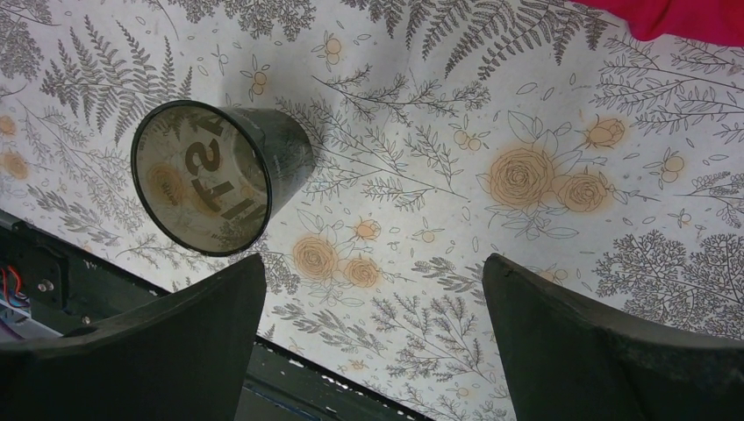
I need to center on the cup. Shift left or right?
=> From what I can see, left.
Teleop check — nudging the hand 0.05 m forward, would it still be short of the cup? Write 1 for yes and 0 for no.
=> 1
